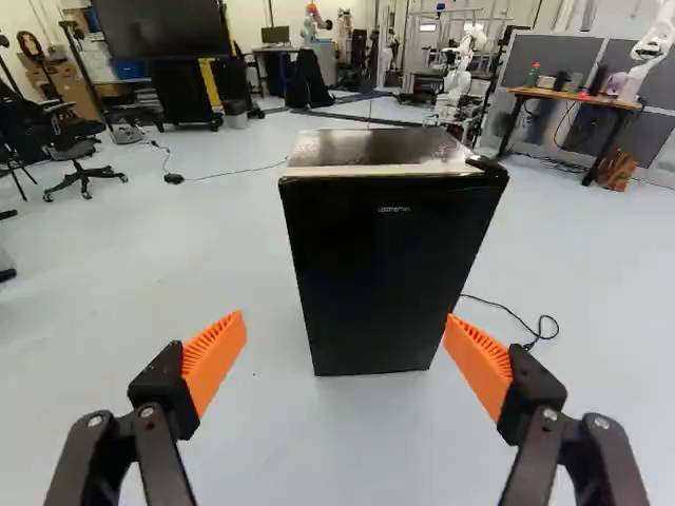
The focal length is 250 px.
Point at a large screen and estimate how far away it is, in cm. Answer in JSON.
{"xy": [164, 30], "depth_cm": 298.5}
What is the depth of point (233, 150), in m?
3.352
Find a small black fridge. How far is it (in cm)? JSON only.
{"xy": [386, 268], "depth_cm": 65.4}
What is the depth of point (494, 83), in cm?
292.1
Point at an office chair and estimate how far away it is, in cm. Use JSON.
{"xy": [77, 148], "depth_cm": 207.0}
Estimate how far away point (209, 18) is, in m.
2.899
